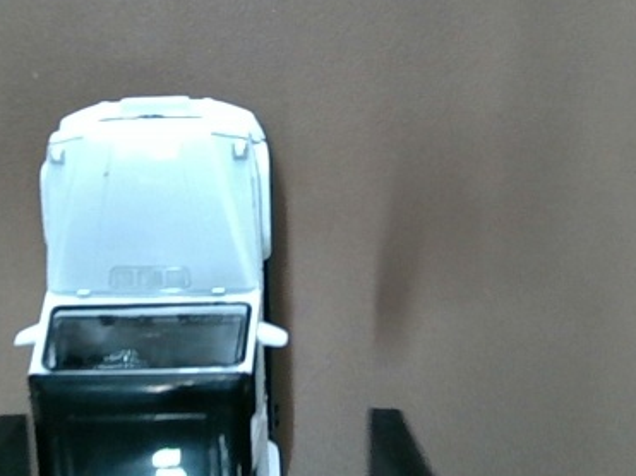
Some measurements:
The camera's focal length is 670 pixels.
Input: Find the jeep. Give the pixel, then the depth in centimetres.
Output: (155, 230), 14 cm
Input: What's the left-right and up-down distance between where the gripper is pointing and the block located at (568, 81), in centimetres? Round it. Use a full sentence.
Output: I don't see any block in this image.
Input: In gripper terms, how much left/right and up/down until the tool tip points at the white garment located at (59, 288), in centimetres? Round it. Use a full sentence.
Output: The camera can't see the white garment from here.
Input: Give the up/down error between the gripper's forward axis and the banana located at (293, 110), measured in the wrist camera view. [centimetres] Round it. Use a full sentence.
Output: I don't see a banana.
